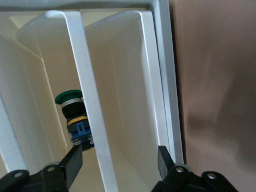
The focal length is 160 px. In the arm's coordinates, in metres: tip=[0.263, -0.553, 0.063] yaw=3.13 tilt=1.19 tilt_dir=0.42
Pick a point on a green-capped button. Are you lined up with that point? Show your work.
Green-capped button: at (76, 118)
Where the gripper would land if it went straight down: (155, 143)
Offset right in the image ≈ -0.056 m
Offset up in the image ≈ 0.023 m
Image right, in the arm's axes = (cos(yaw), sin(yaw)) = (cos(3.13), sin(3.13)) = (-1.000, 0.012)
Image up, in the arm's axes = (-sin(yaw), cos(yaw)) = (-0.012, -1.000)
Move = offset right × image right + offset up × image up = -0.056 × (-1.000, 0.012) + 0.023 × (-0.012, -1.000) = (0.056, -0.024) m
Goal = tip + move = (0.263, -0.553) + (0.056, -0.024) = (0.319, -0.577) m
Distance to move = √(0.056² + (-0.024)²) = 0.061 m
Lined up (within 0.02 m)? 0.061 ≥ 0.02, so no
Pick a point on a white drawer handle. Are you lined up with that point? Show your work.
White drawer handle: at (86, 100)
Where the gripper would land if it went straight down: (155, 143)
Offset right in the image ≈ -0.006 m
Offset up in the image ≈ 0.071 m
Image right, in the arm's axes = (cos(yaw), sin(yaw)) = (cos(3.13), sin(3.13)) = (-1.000, 0.012)
Image up, in the arm's axes = (-sin(yaw), cos(yaw)) = (-0.012, -1.000)
Move = offset right × image right + offset up × image up = -0.006 × (-1.000, 0.012) + 0.071 × (-0.012, -1.000) = (0.005, -0.071) m
Goal = tip + move = (0.263, -0.553) + (0.005, -0.071) = (0.268, -0.624) m
Distance to move = √(0.005² + (-0.071)²) = 0.071 m
Lined up (within 0.02 m)? 0.071 ≥ 0.02, so no
